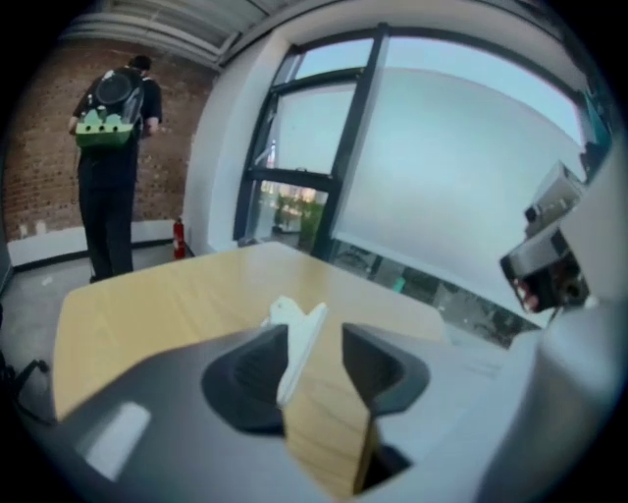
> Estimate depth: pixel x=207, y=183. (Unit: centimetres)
107.1 centimetres
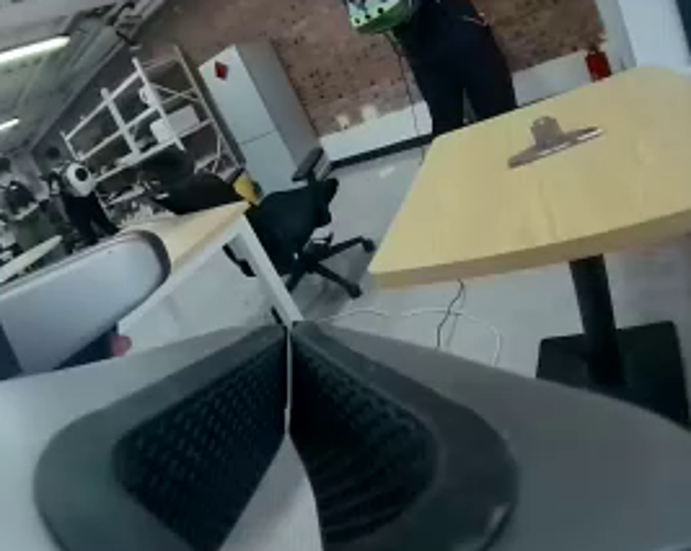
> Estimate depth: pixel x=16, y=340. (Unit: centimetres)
10.1 centimetres
